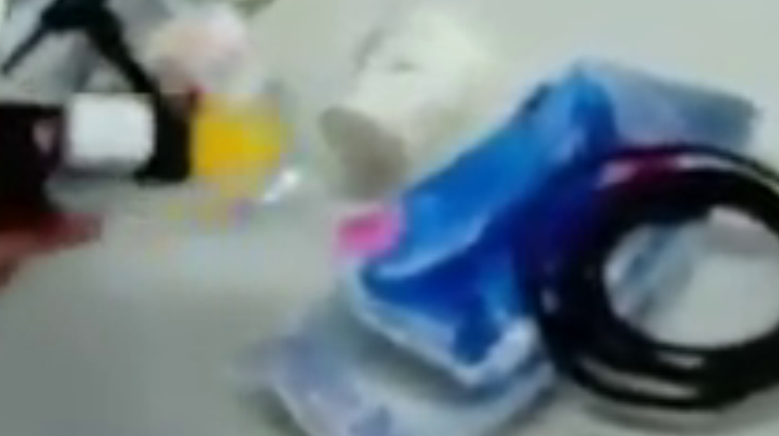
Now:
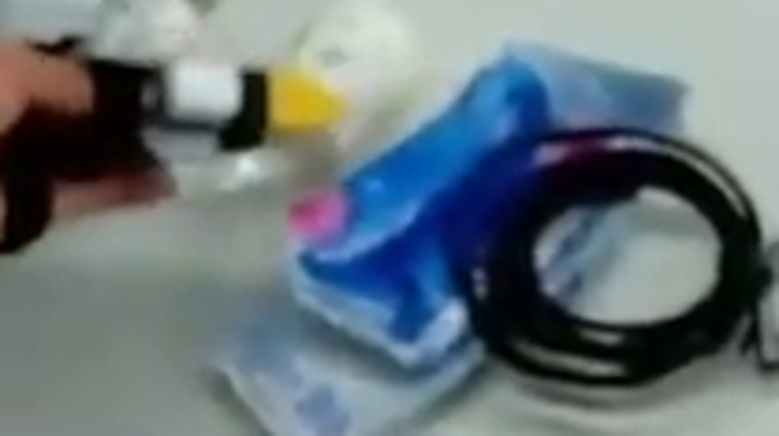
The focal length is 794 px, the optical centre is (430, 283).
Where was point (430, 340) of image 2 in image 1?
[494, 362]
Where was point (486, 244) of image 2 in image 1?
[555, 262]
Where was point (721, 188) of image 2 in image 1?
out of view
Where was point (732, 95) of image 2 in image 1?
out of view
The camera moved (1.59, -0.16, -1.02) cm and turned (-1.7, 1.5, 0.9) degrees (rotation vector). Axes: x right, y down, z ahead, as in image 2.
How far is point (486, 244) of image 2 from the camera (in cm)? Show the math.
Match in image 1: (555, 262)
Lens distortion: small
With the camera's turn undone = (555, 262) rotated by (1.7, -1.5, -0.9) degrees = (533, 237)
Shift in x = 533 - 486 = 47 px
Pixels from centre = 533 - 430 = 103 px
Depth = (focal length * move right - pixels from centre * move ahead) / shift = (794 * 1.59 - 103 * (-1.02)) / 47 = (1262.46 - (-105.06)) / 47 = 1367.52 / 47 = 29.1 cm
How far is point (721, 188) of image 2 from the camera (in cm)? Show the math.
Match in image 1: out of view, so can't triangulate
Depth by eye ~ 25.6 cm
